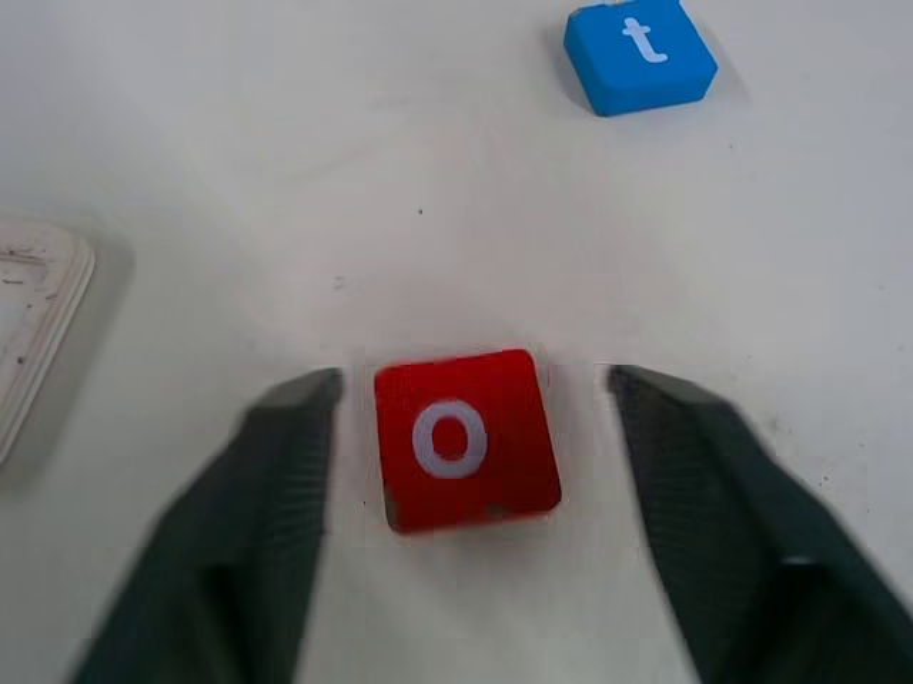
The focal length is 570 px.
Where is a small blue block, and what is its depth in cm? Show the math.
Position in the image: (638, 56)
Opposite edges: (574, 65), (703, 43)
Size in pixels = sqrt((703 - 574)^2 + (65 - 43)^2) = 131 px
Actual size: about 3.6 cm
Depth = focal length * actual size / size in pixels = 570 * 3.6 / 131 = 15.7 cm
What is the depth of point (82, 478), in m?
0.120
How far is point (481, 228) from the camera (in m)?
0.141
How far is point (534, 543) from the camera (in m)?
0.109
